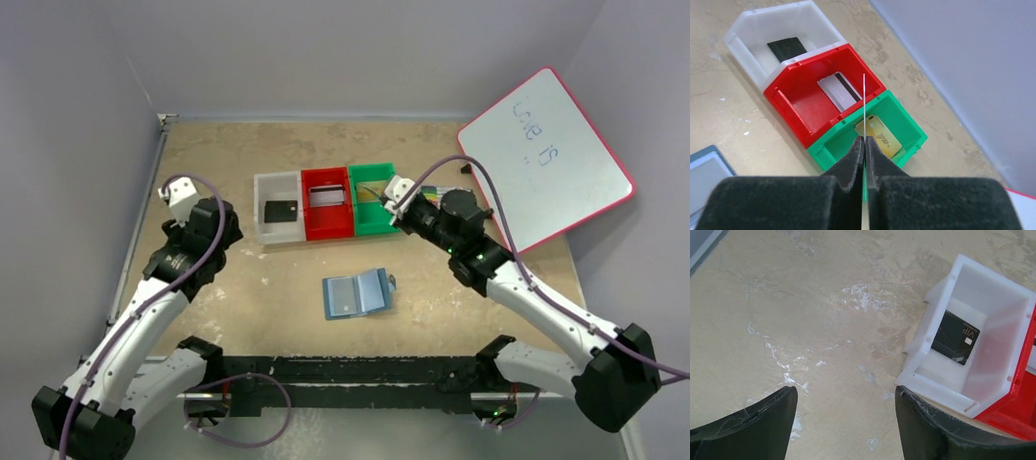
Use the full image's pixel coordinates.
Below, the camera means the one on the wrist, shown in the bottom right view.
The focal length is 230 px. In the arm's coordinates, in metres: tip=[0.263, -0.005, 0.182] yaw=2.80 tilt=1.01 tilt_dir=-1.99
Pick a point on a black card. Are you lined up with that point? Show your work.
Black card: pixel (955, 336)
Spot straight below the gripper: (834, 392)
Gap right in the picture ≈ 0.182 m
Gap up in the picture ≈ 0.085 m
Picture right, in the arm's axes = (cos(yaw), sin(yaw)) = (cos(2.80), sin(2.80)) = (-0.942, 0.335)
Picture up, in the arm's axes = (-sin(yaw), cos(yaw)) = (-0.335, -0.942)
Move = gap right × picture right + gap up × picture up = 0.182 × (-0.942, 0.335) + 0.085 × (-0.335, -0.942) = (-0.200, -0.019) m
New position = tip + move = (0.263, -0.005) + (-0.200, -0.019) = (0.063, -0.024) m
Length of the move = √((-0.200)² + (-0.019)²) = 0.201 m
Lined up (within 0.02 m)? 0.201 ≥ 0.02, so no
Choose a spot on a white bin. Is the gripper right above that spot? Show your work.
White bin: pixel (992, 296)
Spot straight below the gripper: (834, 392)
Gap right in the picture ≈ 0.218 m
Gap up in the picture ≈ 0.136 m
Picture right, in the arm's axes = (cos(yaw), sin(yaw)) = (cos(2.80), sin(2.80)) = (-0.942, 0.335)
Picture up, in the arm's axes = (-sin(yaw), cos(yaw)) = (-0.335, -0.942)
Move = gap right × picture right + gap up × picture up = 0.218 × (-0.942, 0.335) + 0.136 × (-0.335, -0.942) = (-0.251, -0.055) m
New position = tip + move = (0.263, -0.005) + (-0.251, -0.055) = (0.012, -0.060) m
Length of the move = √((-0.251)² + (-0.055)²) = 0.257 m
Lined up (within 0.02 m)? 0.257 ≥ 0.02, so no
